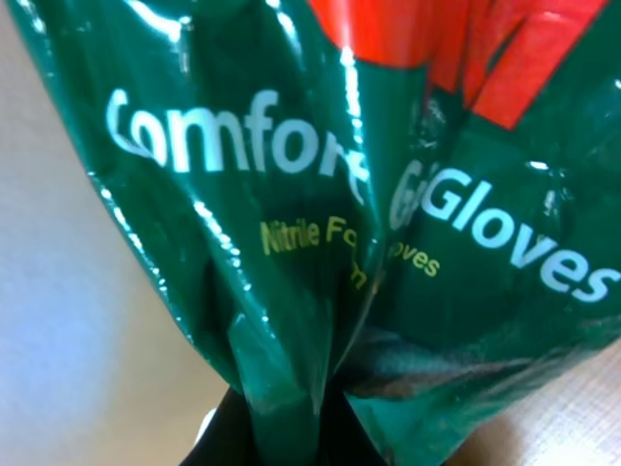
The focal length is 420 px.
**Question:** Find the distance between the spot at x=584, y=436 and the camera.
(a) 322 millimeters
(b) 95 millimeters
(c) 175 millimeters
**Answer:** c

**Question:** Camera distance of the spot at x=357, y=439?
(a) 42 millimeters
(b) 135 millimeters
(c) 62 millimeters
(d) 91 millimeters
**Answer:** c

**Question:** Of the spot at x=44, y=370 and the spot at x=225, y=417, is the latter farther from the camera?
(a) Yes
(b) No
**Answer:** b

